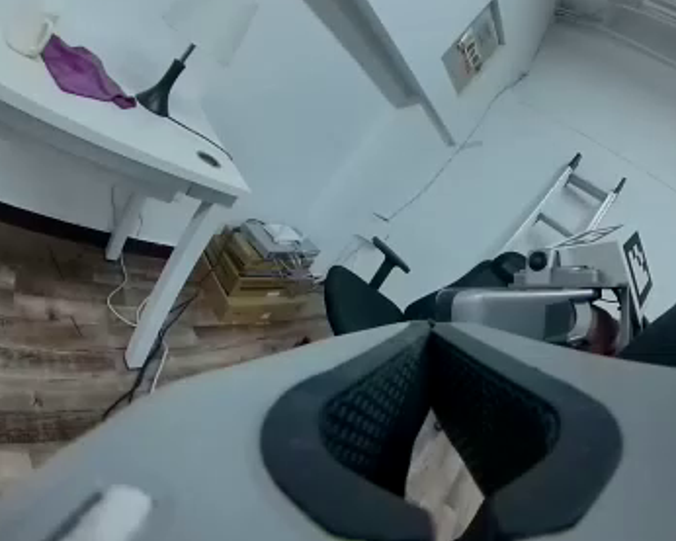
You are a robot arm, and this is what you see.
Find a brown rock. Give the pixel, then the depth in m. No brown rock in this image.
Point to a lamp. x=210, y=22
